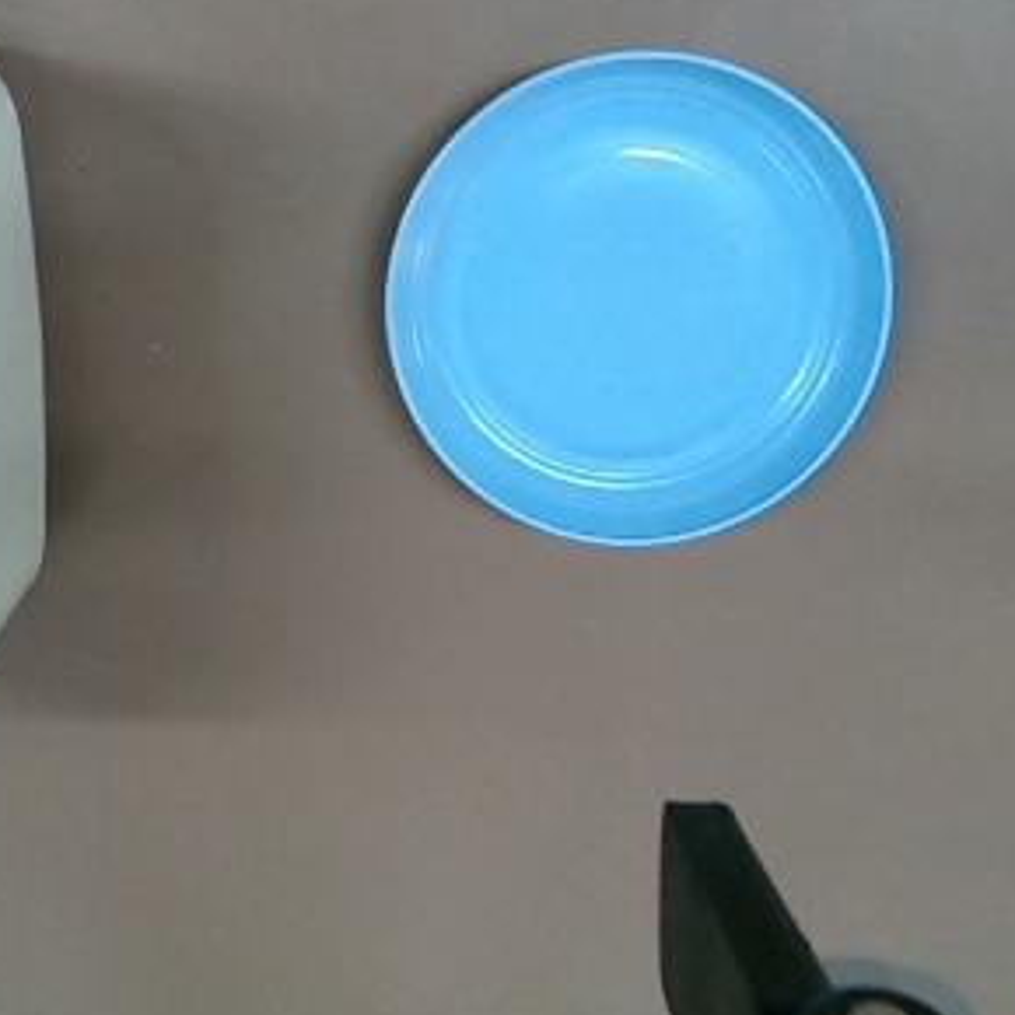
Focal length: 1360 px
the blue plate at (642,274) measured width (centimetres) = 19.9
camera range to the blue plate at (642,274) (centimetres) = 54.5
